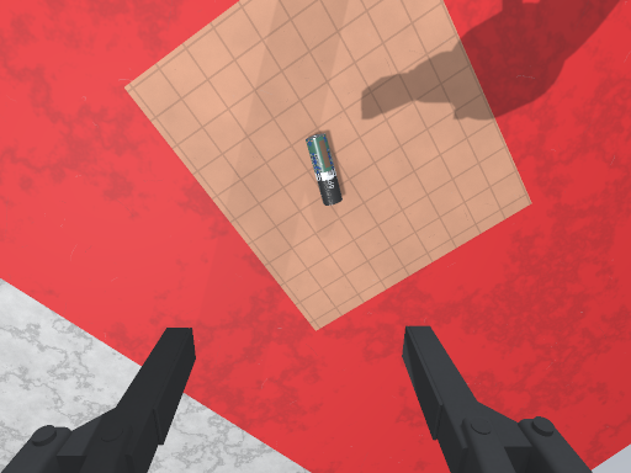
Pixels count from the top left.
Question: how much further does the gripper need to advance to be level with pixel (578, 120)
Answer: 12.0 inches

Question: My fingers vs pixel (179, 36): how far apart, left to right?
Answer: left: 4.3 inches

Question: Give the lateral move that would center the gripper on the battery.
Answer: right: 1.0 inches

